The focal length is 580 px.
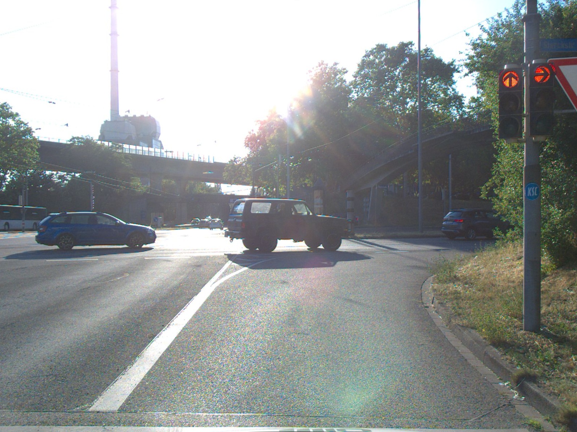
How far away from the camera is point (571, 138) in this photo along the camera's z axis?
9491mm

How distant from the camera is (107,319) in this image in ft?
27.6

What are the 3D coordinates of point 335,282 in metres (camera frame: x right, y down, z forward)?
(1.01, 1.39, 12.65)

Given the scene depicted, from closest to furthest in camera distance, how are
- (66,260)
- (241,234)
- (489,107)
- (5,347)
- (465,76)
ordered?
(5,347)
(465,76)
(489,107)
(66,260)
(241,234)

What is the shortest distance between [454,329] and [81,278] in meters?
9.08

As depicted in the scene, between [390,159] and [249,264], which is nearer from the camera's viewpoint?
[249,264]

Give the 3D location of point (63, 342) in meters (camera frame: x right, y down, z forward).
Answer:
(-2.66, 1.43, 6.93)

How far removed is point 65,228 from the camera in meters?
22.9

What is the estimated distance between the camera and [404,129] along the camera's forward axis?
234 ft

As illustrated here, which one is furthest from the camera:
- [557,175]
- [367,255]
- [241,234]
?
[241,234]

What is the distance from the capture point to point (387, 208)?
247 feet

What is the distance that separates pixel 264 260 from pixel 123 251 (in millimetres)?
6617

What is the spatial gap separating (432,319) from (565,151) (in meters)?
3.67

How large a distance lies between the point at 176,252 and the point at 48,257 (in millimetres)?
4323

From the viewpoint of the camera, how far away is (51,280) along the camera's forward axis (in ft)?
42.1

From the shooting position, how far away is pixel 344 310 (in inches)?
362

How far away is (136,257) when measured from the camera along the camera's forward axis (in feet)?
63.2

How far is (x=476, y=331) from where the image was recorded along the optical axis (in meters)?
7.12

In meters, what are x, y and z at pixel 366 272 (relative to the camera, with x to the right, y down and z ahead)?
(2.02, 1.39, 15.03)

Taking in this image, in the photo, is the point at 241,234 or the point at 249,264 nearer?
the point at 249,264

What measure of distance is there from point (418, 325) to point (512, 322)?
129cm

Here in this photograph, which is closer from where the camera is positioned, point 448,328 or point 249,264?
point 448,328

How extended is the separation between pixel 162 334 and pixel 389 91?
70152 mm
